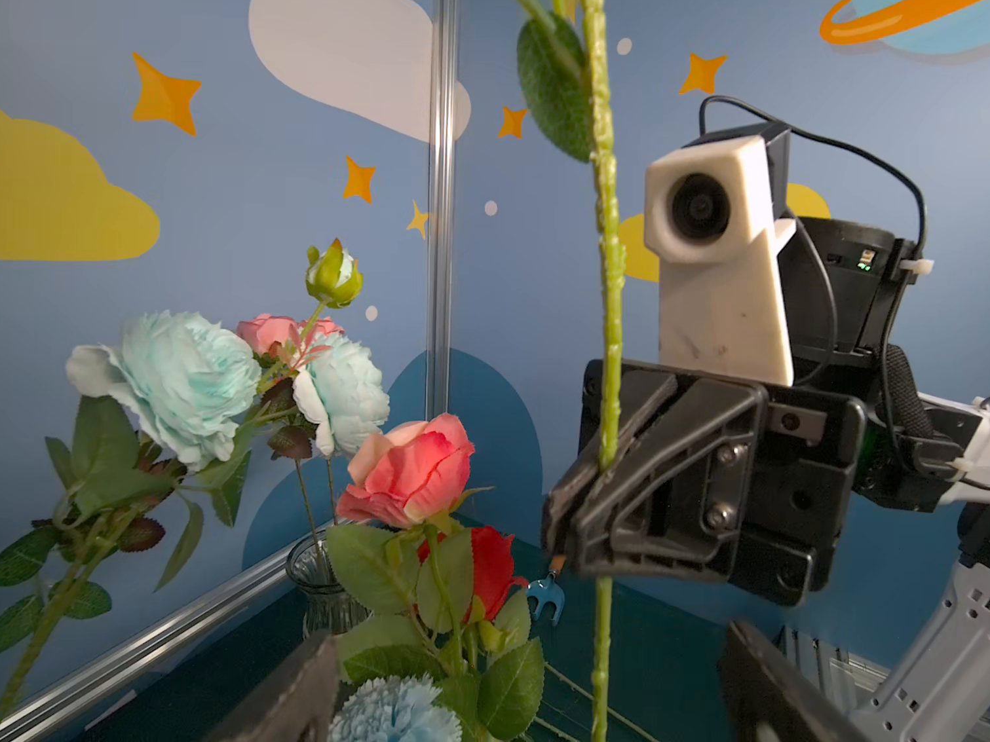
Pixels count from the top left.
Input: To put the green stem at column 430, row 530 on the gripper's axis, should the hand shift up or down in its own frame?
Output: down
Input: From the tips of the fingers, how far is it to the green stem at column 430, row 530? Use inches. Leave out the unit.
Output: 6.3
